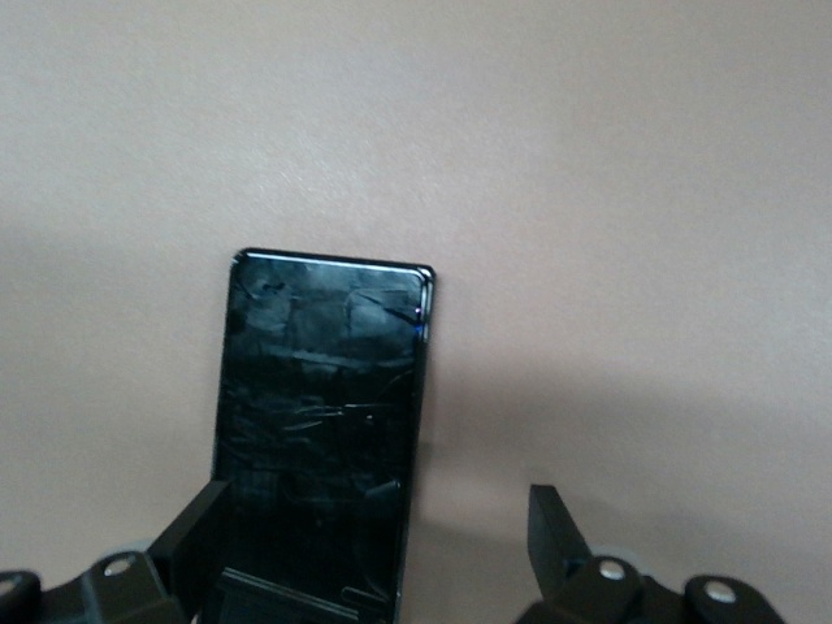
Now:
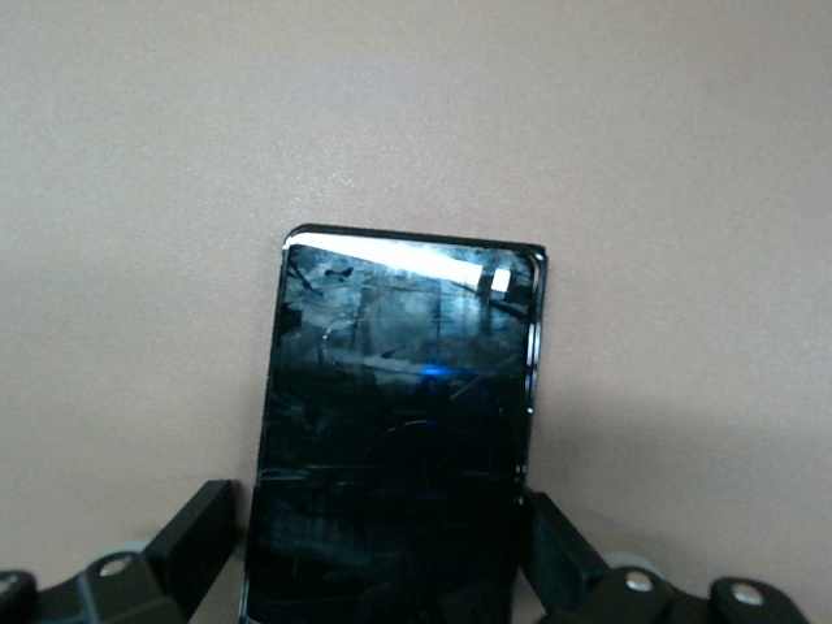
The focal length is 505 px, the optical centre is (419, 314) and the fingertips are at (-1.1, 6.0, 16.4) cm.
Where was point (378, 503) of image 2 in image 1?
[304, 463]
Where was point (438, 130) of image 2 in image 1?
[352, 165]
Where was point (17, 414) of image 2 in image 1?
[24, 396]
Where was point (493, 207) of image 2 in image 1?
[393, 230]
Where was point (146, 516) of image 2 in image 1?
[130, 475]
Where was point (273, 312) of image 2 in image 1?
[224, 315]
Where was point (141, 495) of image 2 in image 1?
[126, 459]
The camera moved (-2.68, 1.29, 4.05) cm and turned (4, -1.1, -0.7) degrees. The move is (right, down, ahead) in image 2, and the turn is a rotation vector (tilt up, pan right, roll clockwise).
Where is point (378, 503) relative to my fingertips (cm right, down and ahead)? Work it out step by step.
Match in image 1: (304, 463)
Lens distortion: small
Without the rotation = (304, 463) rotated by (-4, 1.1, 0.7) degrees = (310, 500)
Shift in x = 310 − 378 = -68 px
Pixels from centre = 310 − 419 = -109 px
Depth = (focal length × move right − pixels from centre × move ahead) ÷ shift = (505 × (-2.68) − (-109) × 4.05) ÷ (-68) = (-1353.4 − (-441.45)) ÷ (-68) = -911.95 ÷ (-68) = 13.4 cm
Right of the camera = (x − centre x) × depth ÷ focal length = (378 − 419) × 13.4 ÷ 505 = -1.1 cm
Down from the camera = (y − centre y) × depth ÷ focal length = (503 − 314) × 13.4 ÷ 505 = 5.0 cm
From the fingertips = (right, down, depth) − fingertips = (-1.1, 5.0, 13.4) − (-1.1, 6.0, 16.4) = (0.0, -1.0, -3.0) cm
Between the fingers? maybe
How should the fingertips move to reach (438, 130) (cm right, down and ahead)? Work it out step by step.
Match in image 1: (352, 165)
Lens distortion: small
Without the rotation = (352, 165) rotated by (-4, 1.1, 0.7) degrees = (365, 202)
Shift in x = 365 − 438 = -73 px
Pixels from centre = 365 − 419 = -54 px
Depth = (focal length × move right − pixels from centre × move ahead) ÷ shift = (505 × (-2.68) − (-54) × 4.05) ÷ (-73) = (-1353.4 − (-218.7)) ÷ (-73) = -1134.7 ÷ (-73) = 15.5 cm
Right of the camera = (x − centre x) × depth ÷ focal length = (438 − 419) × 15.5 ÷ 505 = 0.6 cm
Down from the camera = (y − centre y) × depth ÷ focal length = (130 − 314) × 15.5 ÷ 505 = -5.6 cm
From the fingertips = (right, down, depth) − fingertips = (0.6, -5.6, 15.5) − (-1.1, 6.0, 16.4) = (1.7, -11.6, -0.9) cm
Between the fingers? no
